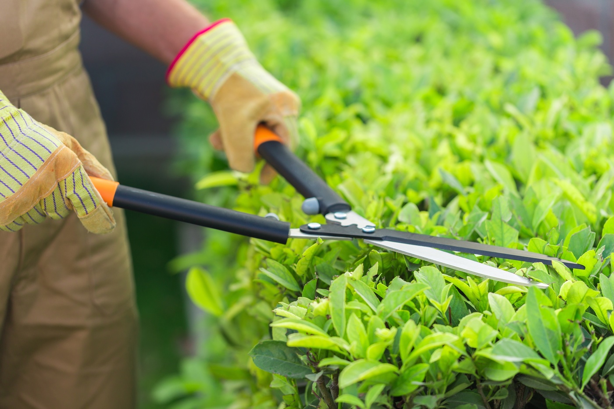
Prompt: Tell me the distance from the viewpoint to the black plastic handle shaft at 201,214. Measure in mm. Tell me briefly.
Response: About 889 mm from the camera.

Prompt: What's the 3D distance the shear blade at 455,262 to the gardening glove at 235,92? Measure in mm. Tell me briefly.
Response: Just about 408 mm.

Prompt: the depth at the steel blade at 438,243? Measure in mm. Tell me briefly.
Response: 868 mm.

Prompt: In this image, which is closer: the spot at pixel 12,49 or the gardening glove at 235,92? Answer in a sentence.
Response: The spot at pixel 12,49 is closer to the camera.

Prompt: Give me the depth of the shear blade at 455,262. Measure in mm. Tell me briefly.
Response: 848 mm, roughly.

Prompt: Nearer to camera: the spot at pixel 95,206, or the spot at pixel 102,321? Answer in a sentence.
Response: The nearer one is the spot at pixel 95,206.

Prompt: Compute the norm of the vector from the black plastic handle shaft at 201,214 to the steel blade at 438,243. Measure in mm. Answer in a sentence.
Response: That's roughly 238 mm.

